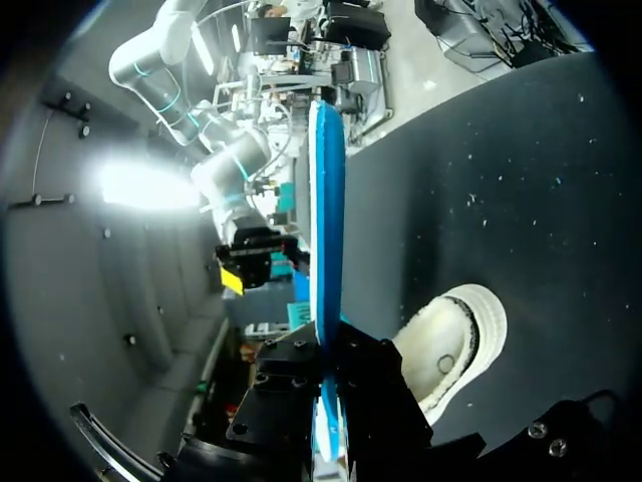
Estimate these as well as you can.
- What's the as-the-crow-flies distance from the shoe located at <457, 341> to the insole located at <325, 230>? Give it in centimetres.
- Estimated: 18 cm.
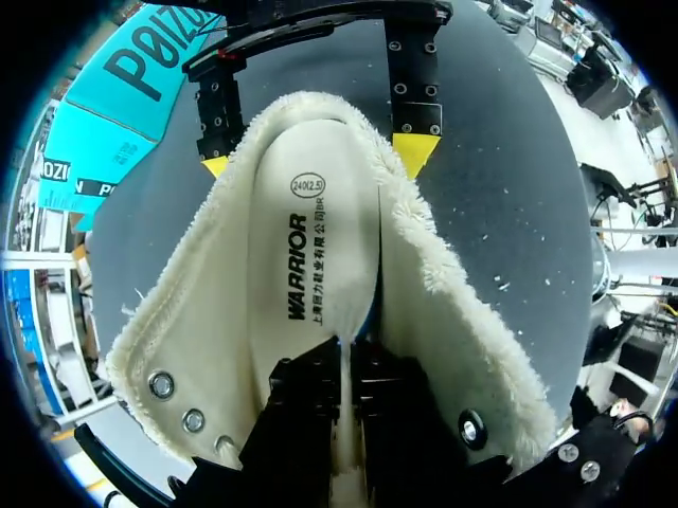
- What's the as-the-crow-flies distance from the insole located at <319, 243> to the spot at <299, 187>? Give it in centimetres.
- Estimated: 3 cm.
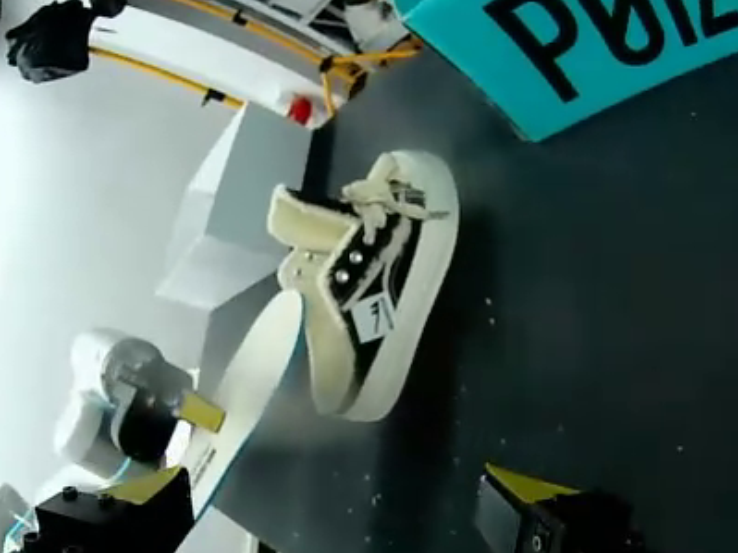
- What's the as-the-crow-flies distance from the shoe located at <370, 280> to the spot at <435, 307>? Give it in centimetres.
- Estimated: 7 cm.
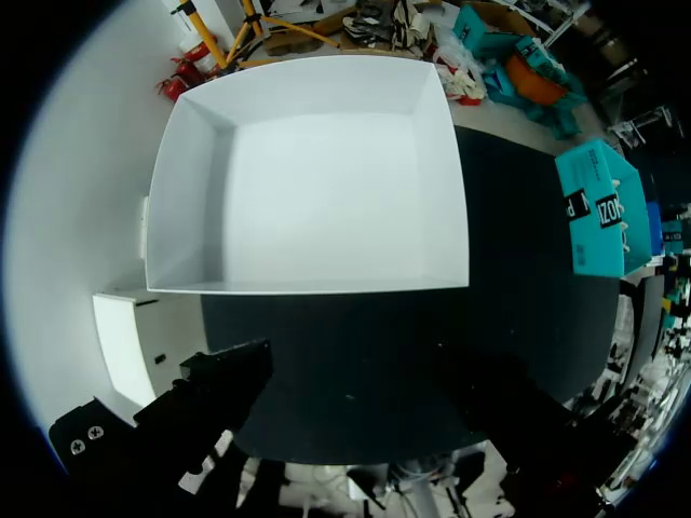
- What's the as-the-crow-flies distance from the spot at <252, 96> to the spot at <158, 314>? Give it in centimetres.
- Estimated: 130 cm.
